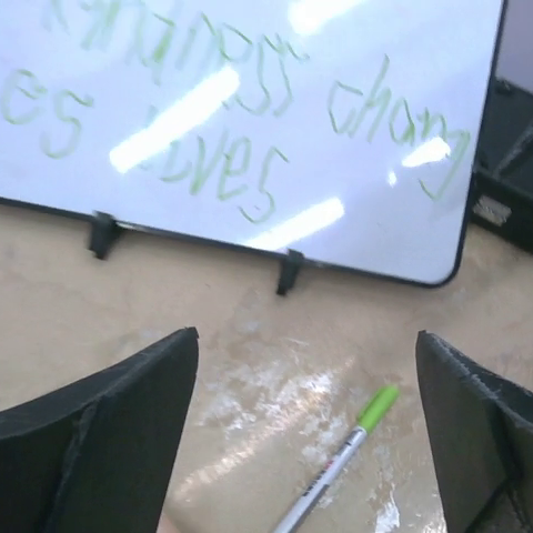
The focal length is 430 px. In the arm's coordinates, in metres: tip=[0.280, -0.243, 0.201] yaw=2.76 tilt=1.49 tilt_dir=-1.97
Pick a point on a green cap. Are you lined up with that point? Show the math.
Green cap: pixel (371, 415)
Spot straight below the gripper: (267, 465)
Offset right in the image ≈ 0.075 m
Offset up in the image ≈ 0.036 m
Image right, in the arm's axes = (cos(yaw), sin(yaw)) = (cos(2.76), sin(2.76)) = (-0.928, 0.372)
Image up, in the arm's axes = (-sin(yaw), cos(yaw)) = (-0.372, -0.928)
Move = offset right × image right + offset up × image up = 0.075 × (-0.928, 0.372) + 0.036 × (-0.372, -0.928) = (-0.083, -0.006) m
Target = tip + move = (0.280, -0.243) + (-0.083, -0.006) = (0.197, -0.249) m
Distance to move = √((-0.083)² + (-0.006)²) = 0.083 m
Lined up (within 0.02 m)? 0.083 ≥ 0.02, so no
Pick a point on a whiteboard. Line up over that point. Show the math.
Whiteboard: pixel (309, 127)
Spot straight below the gripper: (267, 465)
Offset right in the image ≈ 0.009 m
Offset up in the image ≈ 0.238 m
Image right, in the arm's axes = (cos(yaw), sin(yaw)) = (cos(2.76), sin(2.76)) = (-0.928, 0.372)
Image up, in the arm's axes = (-sin(yaw), cos(yaw)) = (-0.372, -0.928)
Move = offset right × image right + offset up × image up = 0.009 × (-0.928, 0.372) + 0.238 × (-0.372, -0.928) = (-0.097, -0.218) m
Target = tip + move = (0.280, -0.243) + (-0.097, -0.218) = (0.183, -0.461) m
Distance to move = √((-0.097)² + (-0.218)²) = 0.239 m
Lined up before moving (within 0.02 m)? 0.239 ≥ 0.02, so no
